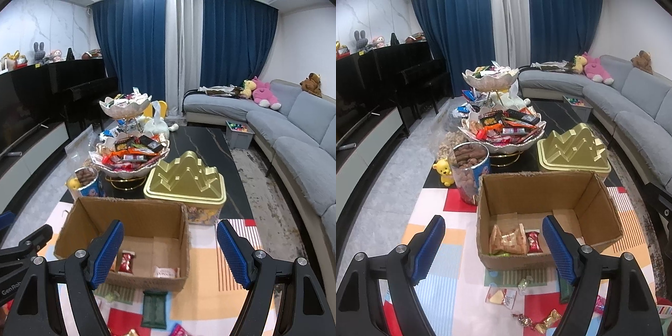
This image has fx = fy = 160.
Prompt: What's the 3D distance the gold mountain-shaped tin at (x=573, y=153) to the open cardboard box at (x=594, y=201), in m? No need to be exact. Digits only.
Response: 0.13

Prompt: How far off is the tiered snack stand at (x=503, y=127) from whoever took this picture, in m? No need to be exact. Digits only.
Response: 0.47

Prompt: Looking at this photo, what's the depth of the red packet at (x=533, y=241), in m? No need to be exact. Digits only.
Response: 0.32

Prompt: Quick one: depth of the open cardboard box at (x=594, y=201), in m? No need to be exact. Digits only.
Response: 0.29

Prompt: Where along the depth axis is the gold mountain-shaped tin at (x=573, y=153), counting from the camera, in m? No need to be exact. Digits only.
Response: 0.36

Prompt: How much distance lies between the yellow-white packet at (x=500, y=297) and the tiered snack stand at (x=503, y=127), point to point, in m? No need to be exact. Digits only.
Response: 0.45

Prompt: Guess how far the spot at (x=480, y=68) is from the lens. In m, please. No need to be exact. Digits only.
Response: 0.49

